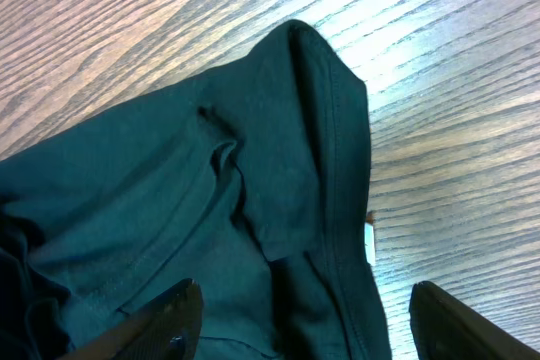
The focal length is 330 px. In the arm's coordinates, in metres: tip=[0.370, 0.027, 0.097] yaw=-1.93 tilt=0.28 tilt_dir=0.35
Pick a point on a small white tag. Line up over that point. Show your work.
Small white tag: at (369, 230)
Going straight down, the gripper lands at: (336, 205)
Offset right in the picture ≈ 0.020 m
Offset up in the picture ≈ -0.016 m
Picture right, in the arm's axes = (cos(yaw), sin(yaw)) = (cos(-1.93), sin(-1.93)) = (-0.352, -0.936)
Picture up, in the arm's axes = (-sin(yaw), cos(yaw)) = (0.936, -0.352)
Move = offset right × picture right + offset up × picture up = 0.020 × (-0.352, -0.936) + (-0.016) × (0.936, -0.352) = (-0.022, -0.013) m
Target = tip + move = (0.370, 0.027) + (-0.022, -0.013) = (0.348, 0.014) m
Length of the move = √((-0.022)² + (-0.013)²) = 0.026 m
Already lined up (within 0.02 m)? 0.026 ≥ 0.02, so no
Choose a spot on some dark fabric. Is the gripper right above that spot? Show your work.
Dark fabric: at (202, 186)
Going straight down, the gripper lands at: (336, 205)
Offset right in the picture ≈ -0.079 m
Offset up in the picture ≈ 0.008 m
Picture right, in the arm's axes = (cos(yaw), sin(yaw)) = (cos(-1.93), sin(-1.93)) = (-0.352, -0.936)
Picture up, in the arm's axes = (-sin(yaw), cos(yaw)) = (0.936, -0.352)
Move = offset right × picture right + offset up × picture up = -0.079 × (-0.352, -0.936) + 0.008 × (0.936, -0.352) = (0.035, 0.071) m
Target = tip + move = (0.370, 0.027) + (0.035, 0.071) = (0.405, 0.098) m
Length of the move = √(0.035² + 0.071²) = 0.079 m
Lined up (within 0.02 m)? 0.079 ≥ 0.02, so no
